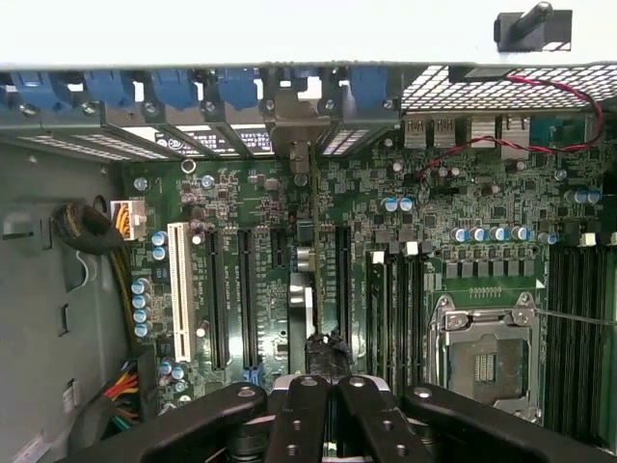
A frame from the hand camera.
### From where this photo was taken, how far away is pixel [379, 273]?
24.4 cm

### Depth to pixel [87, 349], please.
20.2 cm

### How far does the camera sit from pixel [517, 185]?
24.7 cm

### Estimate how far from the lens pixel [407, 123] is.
22.1 cm

